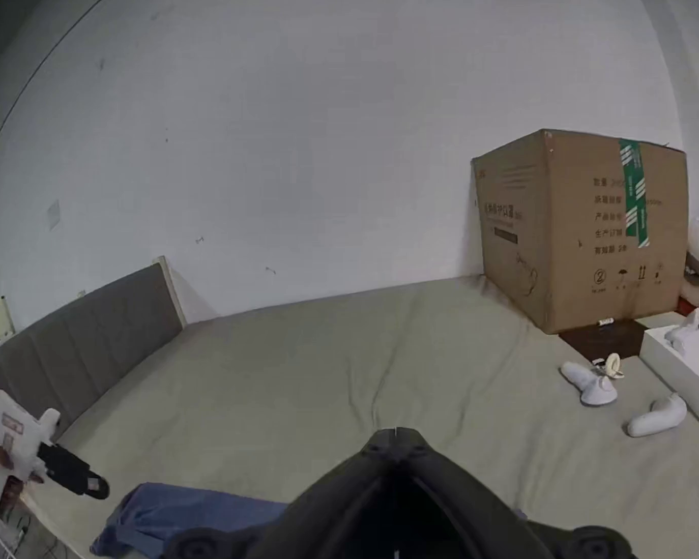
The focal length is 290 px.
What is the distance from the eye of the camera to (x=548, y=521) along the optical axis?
197mm

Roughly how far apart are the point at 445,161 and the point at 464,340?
77.6cm

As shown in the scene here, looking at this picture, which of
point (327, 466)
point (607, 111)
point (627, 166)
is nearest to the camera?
point (327, 466)

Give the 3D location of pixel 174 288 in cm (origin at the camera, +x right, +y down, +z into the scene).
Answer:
(-93.9, 2.4, 138.3)

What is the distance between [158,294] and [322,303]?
0.846 m

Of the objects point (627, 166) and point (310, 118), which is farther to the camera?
point (310, 118)

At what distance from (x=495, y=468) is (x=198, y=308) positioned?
4.882 feet

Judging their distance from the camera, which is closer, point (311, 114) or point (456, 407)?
point (456, 407)

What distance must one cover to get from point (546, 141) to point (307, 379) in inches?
30.24

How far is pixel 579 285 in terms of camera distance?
1.797 feet

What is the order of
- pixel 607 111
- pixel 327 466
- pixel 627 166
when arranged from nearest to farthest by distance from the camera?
pixel 327 466 → pixel 627 166 → pixel 607 111

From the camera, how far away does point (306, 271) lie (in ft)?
4.202

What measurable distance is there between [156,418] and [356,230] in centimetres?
98.3

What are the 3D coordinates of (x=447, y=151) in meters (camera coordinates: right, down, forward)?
(0.384, -0.535, 1.075)

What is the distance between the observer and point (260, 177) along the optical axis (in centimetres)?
119.5

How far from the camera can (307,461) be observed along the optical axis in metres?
0.400

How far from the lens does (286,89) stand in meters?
1.080

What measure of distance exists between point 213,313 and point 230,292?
0.541ft

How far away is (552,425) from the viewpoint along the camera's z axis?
1.099ft

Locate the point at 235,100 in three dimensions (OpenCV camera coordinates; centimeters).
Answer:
(-53.8, -81.4, 111.1)

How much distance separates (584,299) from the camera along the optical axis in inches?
21.77

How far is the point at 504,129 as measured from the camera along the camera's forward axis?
100.8cm

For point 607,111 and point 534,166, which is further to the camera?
point 607,111
